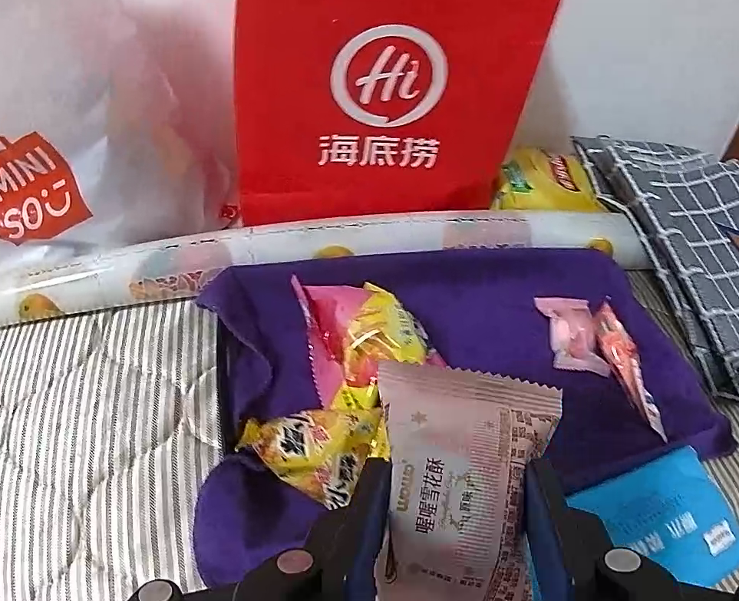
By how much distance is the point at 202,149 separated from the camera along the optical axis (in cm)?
38.3

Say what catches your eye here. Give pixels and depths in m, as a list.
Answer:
- purple cloth-lined tray [495, 286]: 0.379 m
- pale pink packet [464, 493]: 0.100 m

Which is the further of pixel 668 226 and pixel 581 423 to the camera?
pixel 668 226

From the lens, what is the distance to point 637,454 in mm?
278

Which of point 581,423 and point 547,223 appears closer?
point 581,423

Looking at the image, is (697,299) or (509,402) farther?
(697,299)

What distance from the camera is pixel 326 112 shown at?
0.338 metres

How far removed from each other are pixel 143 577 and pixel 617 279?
16.69 inches

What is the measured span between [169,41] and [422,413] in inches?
16.27

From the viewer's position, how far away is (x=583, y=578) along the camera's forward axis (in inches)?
2.39

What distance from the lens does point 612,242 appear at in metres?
0.407

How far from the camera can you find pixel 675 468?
21.8 cm

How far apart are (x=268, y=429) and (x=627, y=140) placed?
530mm

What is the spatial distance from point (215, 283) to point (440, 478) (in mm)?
257

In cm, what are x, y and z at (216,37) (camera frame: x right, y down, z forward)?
(-14.9, -23.9, 36.7)

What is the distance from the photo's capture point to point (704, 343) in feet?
1.127

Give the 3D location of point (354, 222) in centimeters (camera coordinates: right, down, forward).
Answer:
(-1.2, -6.0, 36.0)

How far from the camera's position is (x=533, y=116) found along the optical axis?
1.612 ft
